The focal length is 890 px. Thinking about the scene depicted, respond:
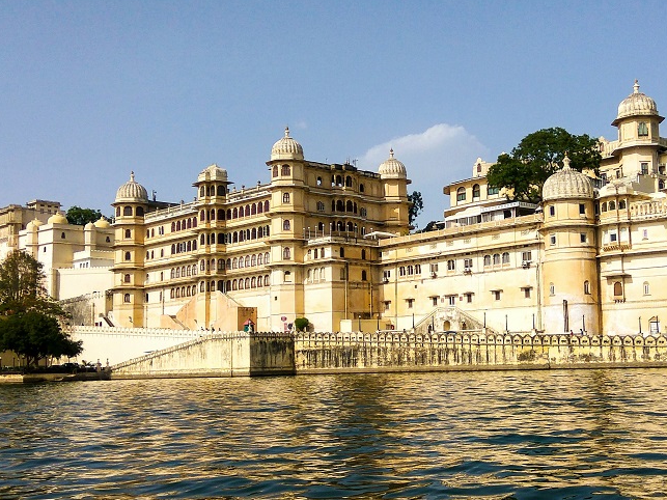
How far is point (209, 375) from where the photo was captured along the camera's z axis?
58769 mm

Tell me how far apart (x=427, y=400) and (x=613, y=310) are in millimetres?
32830

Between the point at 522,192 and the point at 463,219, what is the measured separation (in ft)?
18.7

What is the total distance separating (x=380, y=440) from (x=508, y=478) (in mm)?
6112

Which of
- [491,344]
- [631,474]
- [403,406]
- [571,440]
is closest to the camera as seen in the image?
[631,474]

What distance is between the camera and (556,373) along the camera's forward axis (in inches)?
1953

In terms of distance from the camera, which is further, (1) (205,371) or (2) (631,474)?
(1) (205,371)

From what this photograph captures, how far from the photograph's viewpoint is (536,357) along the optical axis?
5496 centimetres

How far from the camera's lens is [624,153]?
231ft

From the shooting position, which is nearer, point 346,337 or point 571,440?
point 571,440

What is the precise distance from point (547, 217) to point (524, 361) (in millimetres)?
12285

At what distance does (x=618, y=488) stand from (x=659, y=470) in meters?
2.06

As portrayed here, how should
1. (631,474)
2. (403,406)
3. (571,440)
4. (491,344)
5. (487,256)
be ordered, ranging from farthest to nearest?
(487,256), (491,344), (403,406), (571,440), (631,474)

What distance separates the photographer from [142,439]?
23.4m

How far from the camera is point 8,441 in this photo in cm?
2407

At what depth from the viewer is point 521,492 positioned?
46.7ft

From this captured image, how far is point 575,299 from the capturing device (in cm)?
6069

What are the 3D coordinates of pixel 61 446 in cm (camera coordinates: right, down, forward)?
(-679, 492, 2254)

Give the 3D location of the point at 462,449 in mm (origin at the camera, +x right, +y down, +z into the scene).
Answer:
(2802, 4351, 19244)

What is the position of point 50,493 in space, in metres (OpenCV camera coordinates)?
(-4.89, 4.20, 15.55)

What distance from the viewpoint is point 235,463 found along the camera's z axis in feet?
60.0

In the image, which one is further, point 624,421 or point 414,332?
point 414,332

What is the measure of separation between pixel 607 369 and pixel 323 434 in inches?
1326
